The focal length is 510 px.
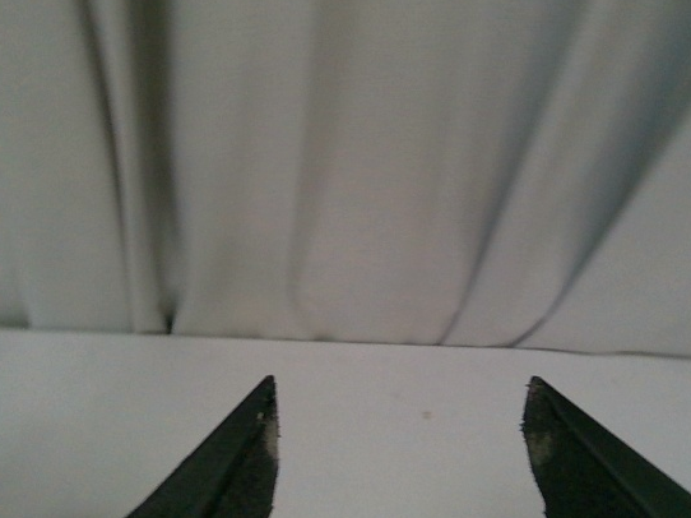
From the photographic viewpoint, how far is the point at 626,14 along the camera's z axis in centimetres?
33.5

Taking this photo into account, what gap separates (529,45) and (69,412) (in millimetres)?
472

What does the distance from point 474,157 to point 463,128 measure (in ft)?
0.09

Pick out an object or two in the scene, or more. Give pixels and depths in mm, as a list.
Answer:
- pale curtain [349,153]: 398 mm

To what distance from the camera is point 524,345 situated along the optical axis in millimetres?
554

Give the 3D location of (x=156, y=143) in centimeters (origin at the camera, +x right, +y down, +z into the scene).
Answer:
(-14.1, -8.6, 38.2)

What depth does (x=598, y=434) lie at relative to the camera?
3.15 inches

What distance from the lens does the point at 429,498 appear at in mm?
390

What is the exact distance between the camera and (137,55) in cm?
34.3

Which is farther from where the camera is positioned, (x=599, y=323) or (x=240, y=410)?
(x=599, y=323)

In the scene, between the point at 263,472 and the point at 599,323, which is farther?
the point at 599,323

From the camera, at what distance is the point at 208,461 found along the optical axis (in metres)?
0.07

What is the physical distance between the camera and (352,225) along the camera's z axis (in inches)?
17.29

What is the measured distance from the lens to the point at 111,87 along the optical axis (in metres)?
0.35

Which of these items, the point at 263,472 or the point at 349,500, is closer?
the point at 263,472

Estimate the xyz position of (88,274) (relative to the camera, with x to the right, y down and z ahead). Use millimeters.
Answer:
(-229, 14, 452)

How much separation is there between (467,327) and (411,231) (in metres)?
0.14

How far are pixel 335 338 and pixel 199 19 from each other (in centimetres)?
32.6
